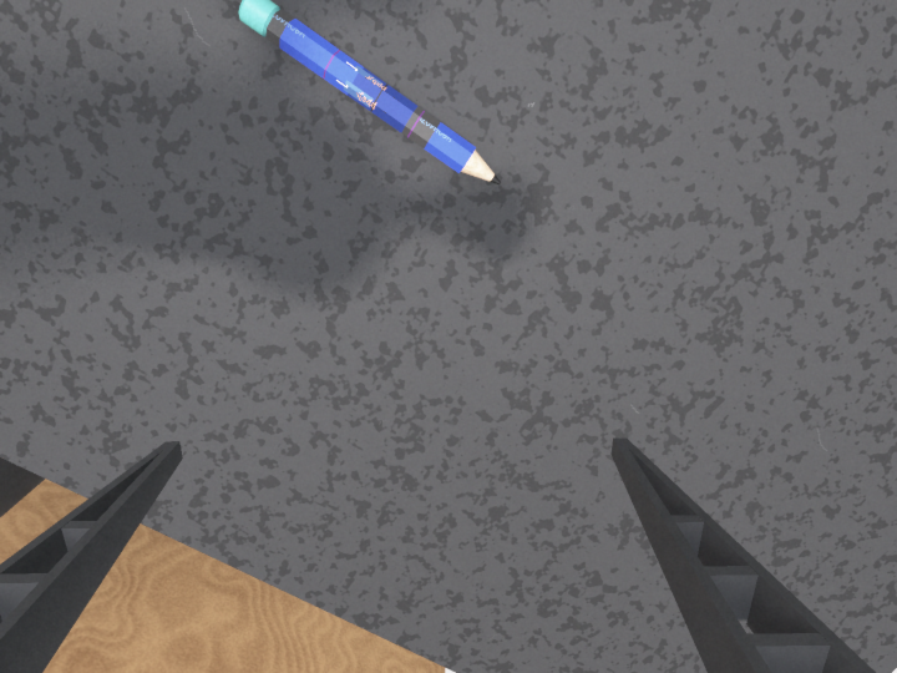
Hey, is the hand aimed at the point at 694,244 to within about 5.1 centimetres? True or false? false
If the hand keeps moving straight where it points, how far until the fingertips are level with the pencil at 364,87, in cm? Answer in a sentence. The forward offset of the pencil at 364,87 from the gripper's fingertips along the gripper's pointing direction is 10.5 centimetres.
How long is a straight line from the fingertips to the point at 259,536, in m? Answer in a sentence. Measured at the fingertips, my distance to the point at 259,536 is 0.166 metres.
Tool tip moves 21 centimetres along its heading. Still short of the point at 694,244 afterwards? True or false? false
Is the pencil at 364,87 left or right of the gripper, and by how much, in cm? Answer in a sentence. The side offset from the fingertips to the pencil at 364,87 works out to 1.6 centimetres left.
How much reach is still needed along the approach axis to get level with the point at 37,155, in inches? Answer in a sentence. For the fingertips to be even with the point at 37,155, the arm must advance 4.4 inches.
